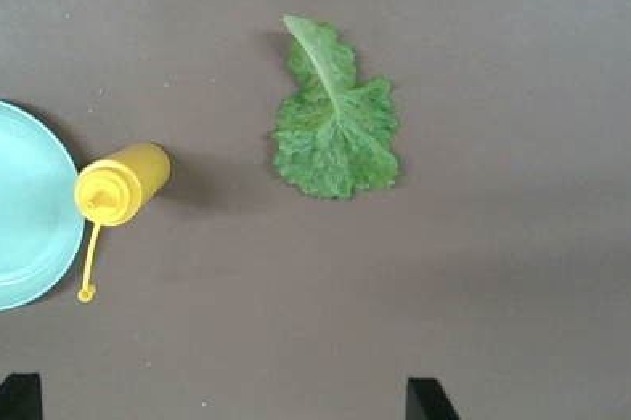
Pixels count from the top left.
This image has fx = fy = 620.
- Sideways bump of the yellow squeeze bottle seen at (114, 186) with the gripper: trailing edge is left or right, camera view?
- right
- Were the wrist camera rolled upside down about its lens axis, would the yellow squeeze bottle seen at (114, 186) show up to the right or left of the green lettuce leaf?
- right
